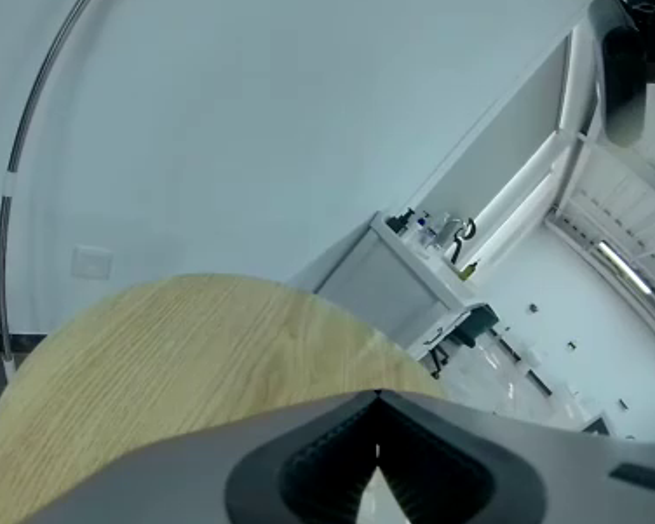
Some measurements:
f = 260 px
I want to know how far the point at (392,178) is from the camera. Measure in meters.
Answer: 0.99 metres.
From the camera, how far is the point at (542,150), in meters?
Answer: Around 1.97 metres.
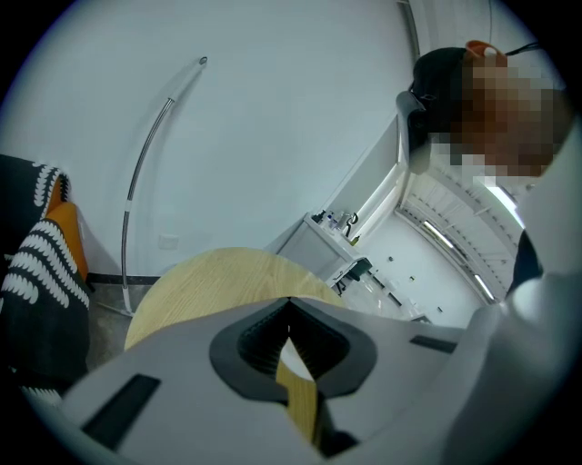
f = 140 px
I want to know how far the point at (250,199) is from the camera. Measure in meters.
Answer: 0.73 metres.
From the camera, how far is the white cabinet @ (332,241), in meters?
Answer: Around 0.99 metres.
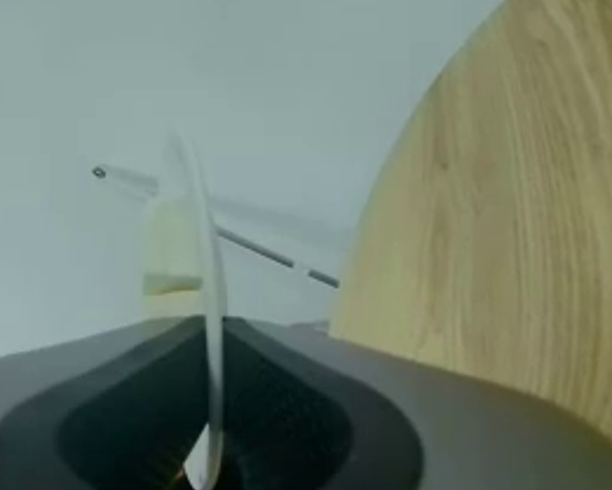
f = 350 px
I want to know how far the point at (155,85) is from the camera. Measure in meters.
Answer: 0.66 metres.
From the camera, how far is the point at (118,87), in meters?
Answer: Around 0.65 metres.
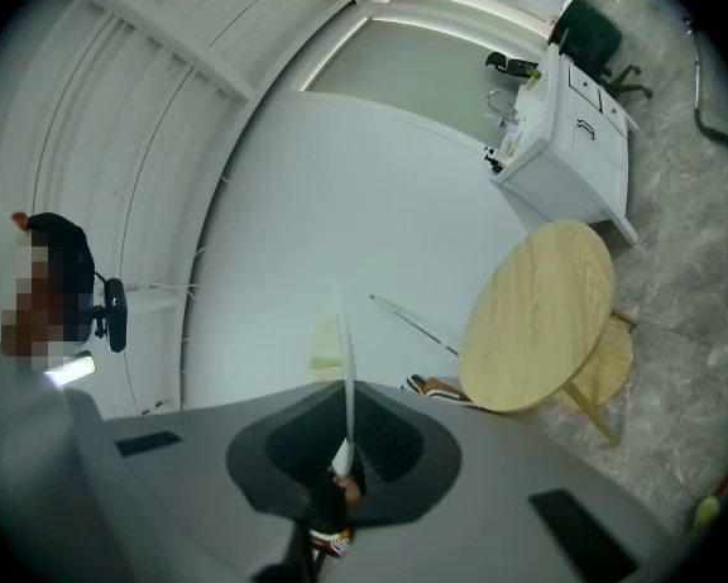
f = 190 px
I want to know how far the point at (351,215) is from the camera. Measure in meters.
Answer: 1.17 metres.
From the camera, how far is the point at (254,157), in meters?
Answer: Around 1.25 metres.
